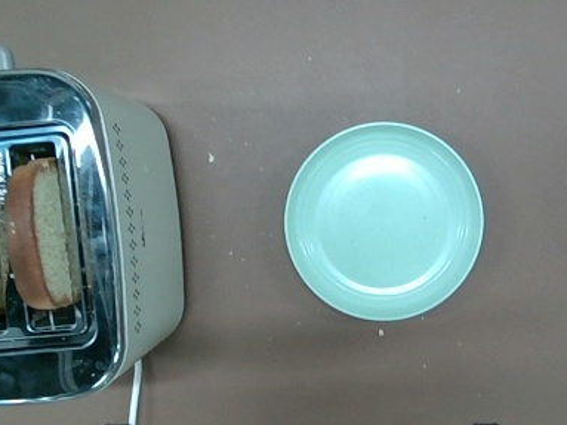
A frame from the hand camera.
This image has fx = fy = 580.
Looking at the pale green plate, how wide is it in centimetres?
19.9 cm
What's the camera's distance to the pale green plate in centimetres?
59.1 cm
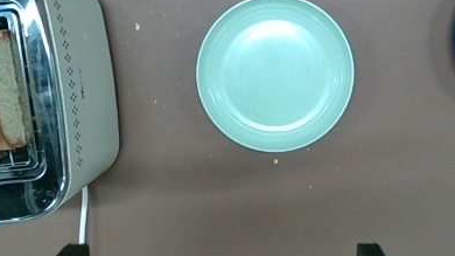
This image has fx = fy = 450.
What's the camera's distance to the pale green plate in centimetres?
58.8 cm
